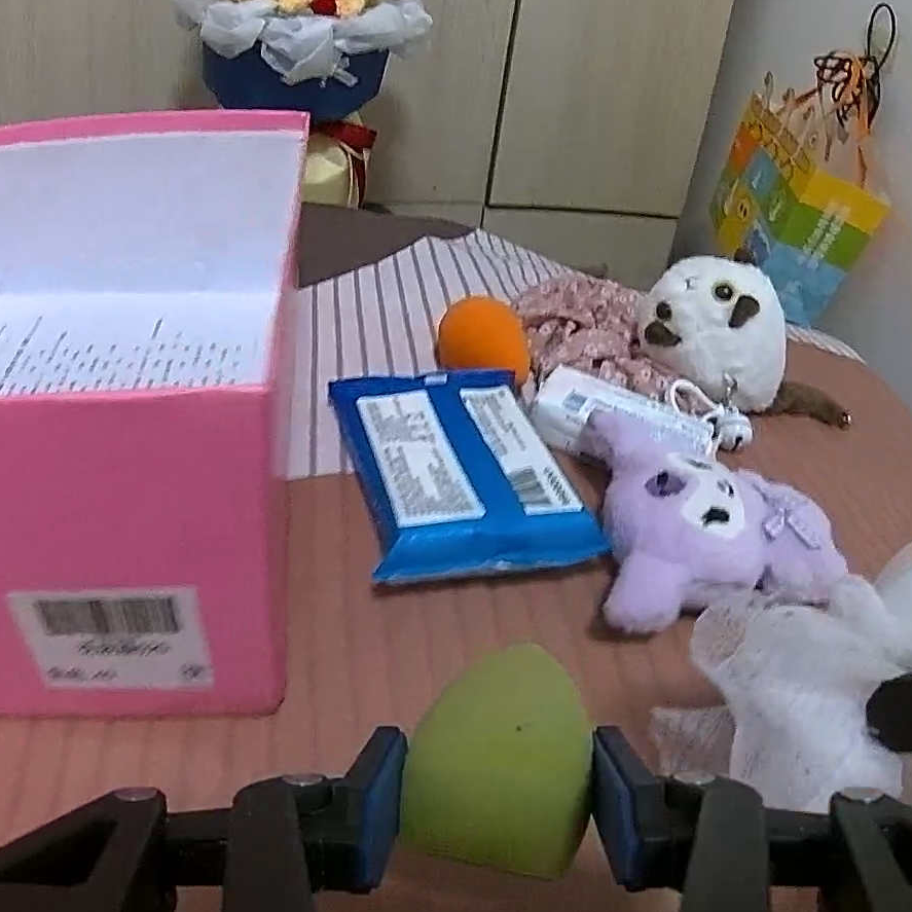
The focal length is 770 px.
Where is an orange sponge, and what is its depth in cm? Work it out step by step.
Location: (479, 332)
Edges: (438, 327), (527, 346)
Span in pixels = sqrt((527 - 438)^2 + (346 - 327)^2) = 91 px
True span ≈ 4.3 cm
Depth = focal length * true span / span in pixels = 770 * 4.3 / 91 = 36.4 cm
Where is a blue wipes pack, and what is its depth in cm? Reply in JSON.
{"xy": [462, 485], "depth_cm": 26.9}
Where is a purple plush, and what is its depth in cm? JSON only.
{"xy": [696, 532], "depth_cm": 25.6}
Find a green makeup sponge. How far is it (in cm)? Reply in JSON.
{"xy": [496, 773], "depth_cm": 13.2}
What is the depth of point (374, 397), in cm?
31.5
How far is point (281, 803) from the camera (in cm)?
9.9
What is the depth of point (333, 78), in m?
0.641
